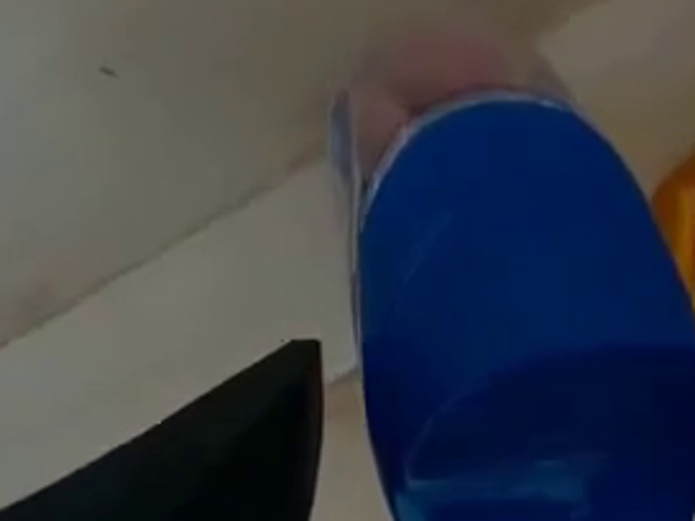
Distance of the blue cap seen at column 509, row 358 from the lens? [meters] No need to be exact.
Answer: 0.08
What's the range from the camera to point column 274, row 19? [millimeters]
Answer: 154
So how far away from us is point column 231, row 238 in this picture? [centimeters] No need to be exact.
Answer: 17
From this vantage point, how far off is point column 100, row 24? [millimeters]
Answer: 153
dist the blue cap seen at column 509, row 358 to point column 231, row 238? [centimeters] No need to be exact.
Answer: 10
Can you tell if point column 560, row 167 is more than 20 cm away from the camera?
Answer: no
